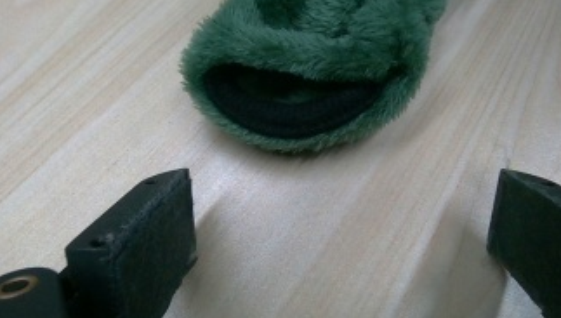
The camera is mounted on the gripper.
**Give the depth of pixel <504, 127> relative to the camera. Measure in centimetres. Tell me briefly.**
Looks like 11 cm.

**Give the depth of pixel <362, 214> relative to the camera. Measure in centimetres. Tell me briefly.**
Looks like 11 cm.

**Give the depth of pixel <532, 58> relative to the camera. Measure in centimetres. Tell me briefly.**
Looks like 12 cm.

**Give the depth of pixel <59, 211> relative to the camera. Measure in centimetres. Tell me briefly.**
Looks like 11 cm.

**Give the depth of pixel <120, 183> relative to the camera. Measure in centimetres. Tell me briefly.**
Looks like 11 cm.

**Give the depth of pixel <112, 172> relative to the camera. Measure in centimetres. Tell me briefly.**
Looks like 12 cm.

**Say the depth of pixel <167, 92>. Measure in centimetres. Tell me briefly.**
Depth: 13 cm.

